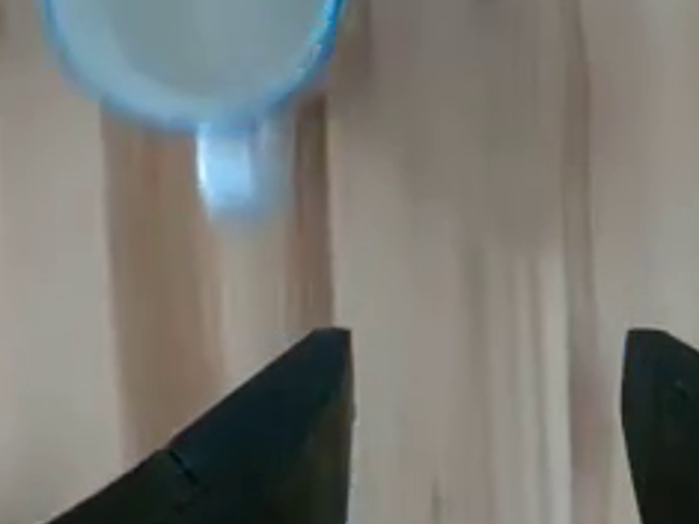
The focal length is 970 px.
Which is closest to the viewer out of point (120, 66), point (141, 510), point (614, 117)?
point (141, 510)

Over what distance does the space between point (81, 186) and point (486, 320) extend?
0.167 m

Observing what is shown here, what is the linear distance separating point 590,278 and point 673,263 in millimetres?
31

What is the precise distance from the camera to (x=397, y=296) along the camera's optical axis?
0.371 meters

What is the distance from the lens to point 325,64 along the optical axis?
1.199 ft

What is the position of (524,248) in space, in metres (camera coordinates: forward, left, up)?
(0.361, -0.067, 0.005)

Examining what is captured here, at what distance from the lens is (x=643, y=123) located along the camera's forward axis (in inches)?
13.74

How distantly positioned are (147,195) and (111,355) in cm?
6.6

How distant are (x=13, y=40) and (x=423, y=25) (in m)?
0.162

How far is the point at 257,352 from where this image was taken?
383 mm

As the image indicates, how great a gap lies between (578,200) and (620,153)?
0.077 ft

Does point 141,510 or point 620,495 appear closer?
point 141,510

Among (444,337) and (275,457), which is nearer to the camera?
(275,457)

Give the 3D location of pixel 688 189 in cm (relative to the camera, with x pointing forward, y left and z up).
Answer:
(34.9, -12.6, 2.7)

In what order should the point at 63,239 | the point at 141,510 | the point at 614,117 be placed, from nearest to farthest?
the point at 141,510
the point at 614,117
the point at 63,239

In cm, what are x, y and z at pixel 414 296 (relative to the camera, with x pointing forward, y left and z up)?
(37.0, -2.6, -1.3)

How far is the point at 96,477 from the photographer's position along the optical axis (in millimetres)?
399

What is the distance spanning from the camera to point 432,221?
1.200 feet

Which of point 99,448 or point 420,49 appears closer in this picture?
point 420,49

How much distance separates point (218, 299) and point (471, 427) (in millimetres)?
110

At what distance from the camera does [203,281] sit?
1.255 ft

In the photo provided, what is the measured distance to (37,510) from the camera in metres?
0.405

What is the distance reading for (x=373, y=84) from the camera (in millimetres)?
363
